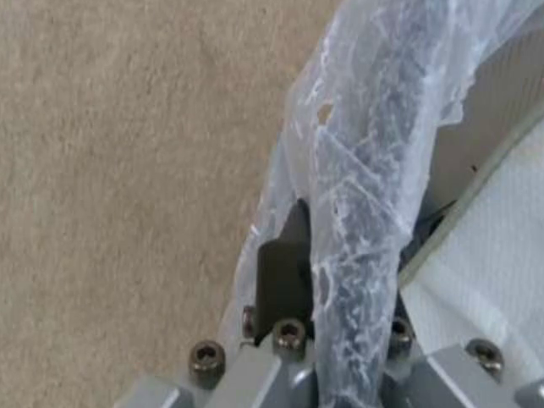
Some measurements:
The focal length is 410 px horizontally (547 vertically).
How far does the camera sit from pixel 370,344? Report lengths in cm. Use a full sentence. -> Pixel 370,344 sits 10.0 cm from the camera.
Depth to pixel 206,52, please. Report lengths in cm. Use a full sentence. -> Pixel 206,52 lies at roughly 38.8 cm from the camera.
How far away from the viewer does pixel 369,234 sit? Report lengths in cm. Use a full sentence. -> The distance between the lens and pixel 369,234 is 10.3 cm.
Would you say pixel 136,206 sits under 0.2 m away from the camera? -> No.
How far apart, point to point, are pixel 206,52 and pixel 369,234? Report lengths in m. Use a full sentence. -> The distance separating pixel 206,52 and pixel 369,234 is roughly 0.318 m.
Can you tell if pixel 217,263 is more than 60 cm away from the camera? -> No.
